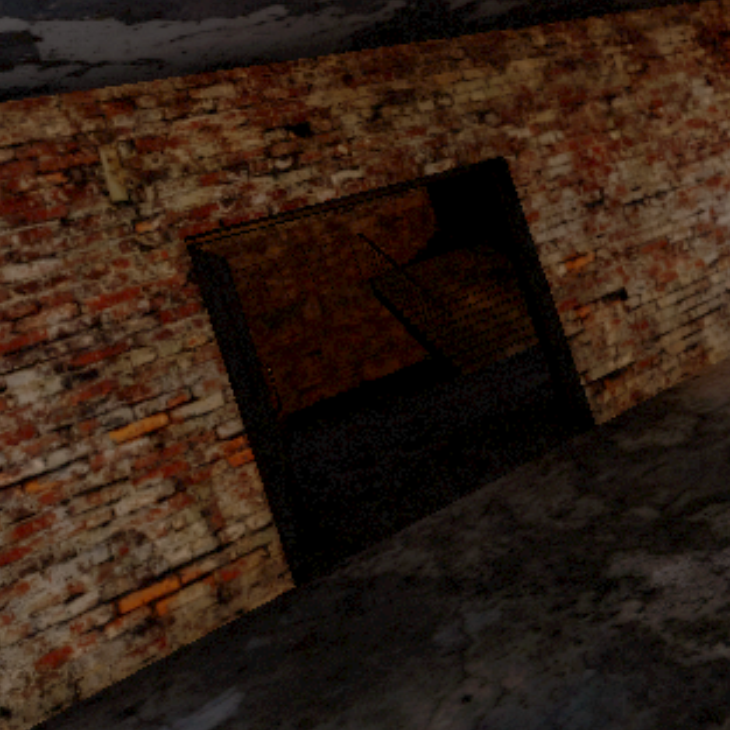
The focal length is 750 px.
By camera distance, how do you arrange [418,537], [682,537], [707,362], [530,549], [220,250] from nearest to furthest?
[682,537], [530,549], [418,537], [707,362], [220,250]

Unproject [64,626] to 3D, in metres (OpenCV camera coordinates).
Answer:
(-1.48, 1.27, 4.59)

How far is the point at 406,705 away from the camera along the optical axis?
10.2 feet

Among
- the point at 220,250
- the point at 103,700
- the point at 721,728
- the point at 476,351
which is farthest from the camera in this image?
the point at 220,250

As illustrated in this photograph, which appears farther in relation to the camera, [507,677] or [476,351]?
[476,351]

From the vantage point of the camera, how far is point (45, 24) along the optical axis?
3633 mm

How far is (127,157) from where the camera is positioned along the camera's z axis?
15.4 ft

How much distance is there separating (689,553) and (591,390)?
8.37ft

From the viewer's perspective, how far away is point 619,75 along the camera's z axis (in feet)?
19.4

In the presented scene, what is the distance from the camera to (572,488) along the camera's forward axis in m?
4.60

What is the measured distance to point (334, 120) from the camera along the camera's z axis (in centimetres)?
509

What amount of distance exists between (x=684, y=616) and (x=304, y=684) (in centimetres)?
169

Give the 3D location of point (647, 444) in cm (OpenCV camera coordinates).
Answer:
(186, 51, 482)

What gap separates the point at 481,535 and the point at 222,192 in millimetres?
2613

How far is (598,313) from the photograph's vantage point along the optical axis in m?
5.74

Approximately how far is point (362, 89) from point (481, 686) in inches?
150

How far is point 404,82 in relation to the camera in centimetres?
526

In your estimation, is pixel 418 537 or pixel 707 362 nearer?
pixel 418 537

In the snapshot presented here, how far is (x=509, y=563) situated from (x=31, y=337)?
2.84m

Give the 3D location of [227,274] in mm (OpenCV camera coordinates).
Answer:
(-1032, -755, 6124)

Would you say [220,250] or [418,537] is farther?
[220,250]

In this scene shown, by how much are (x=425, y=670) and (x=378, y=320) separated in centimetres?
1162

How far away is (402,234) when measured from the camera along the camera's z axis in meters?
14.9
